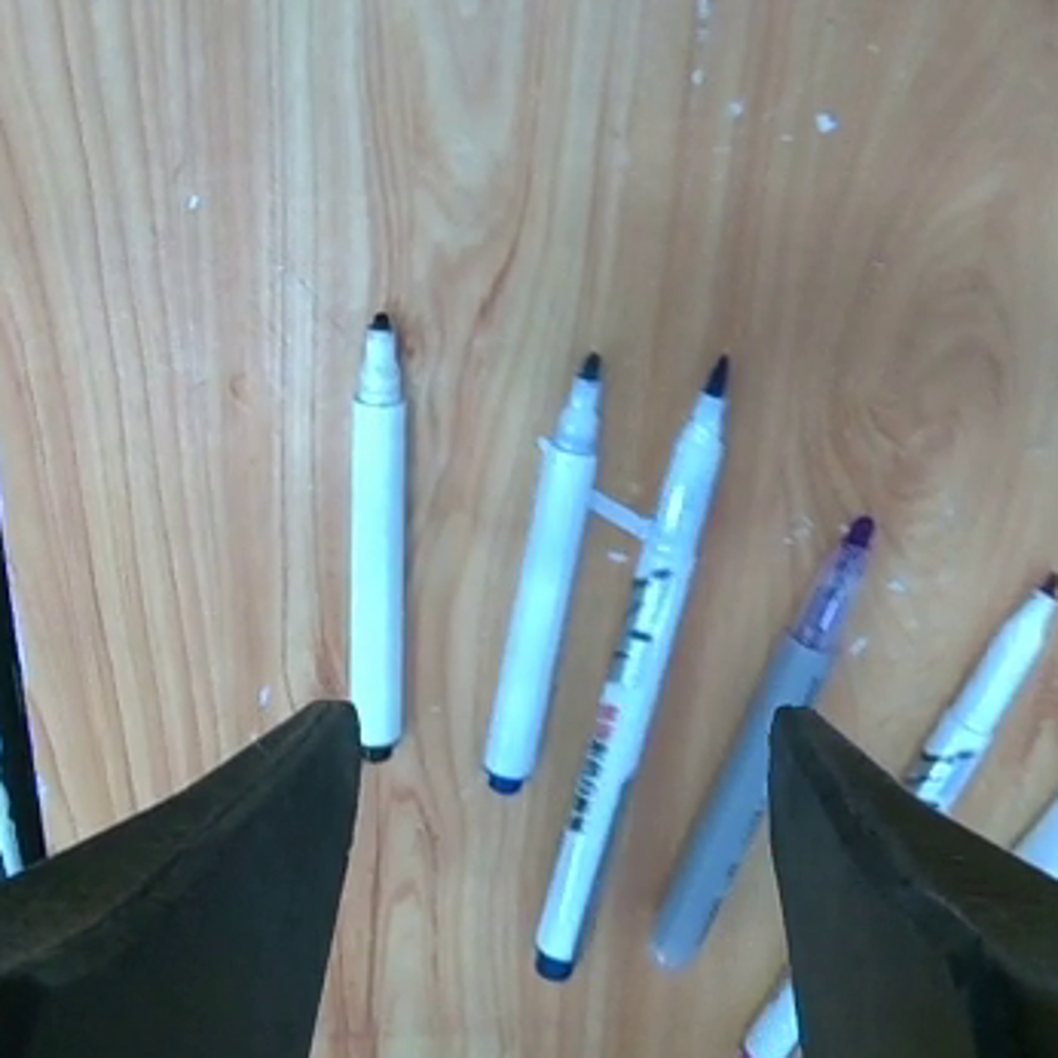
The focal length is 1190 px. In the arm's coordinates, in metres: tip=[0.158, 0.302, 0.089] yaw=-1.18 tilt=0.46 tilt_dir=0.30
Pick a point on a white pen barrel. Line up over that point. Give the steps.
White pen barrel: pixel (542, 603)
Spot straight below the gripper: (558, 530)
Offset right in the picture ≈ -0.003 m
Offset up in the picture ≈ -0.014 m
Picture right, in the arm's axes = (cos(yaw), sin(yaw)) = (cos(-1.18), sin(-1.18)) = (0.381, -0.925)
Picture up, in the arm's axes = (-sin(yaw), cos(yaw)) = (0.925, 0.381)
Move = offset right * picture right + offset up * picture up = -0.003 * (0.381, -0.925) + (-0.014) * (0.925, 0.381) = (-0.014, -0.003) m
New position = tip + move = (0.158, 0.302) + (-0.014, -0.003) = (0.144, 0.299) m
Length of the move = sqrt((-0.014)^2 + (-0.003)^2) = 0.014 m
Lined up already (within 0.02 m)? 0.014 < 0.02, so yes
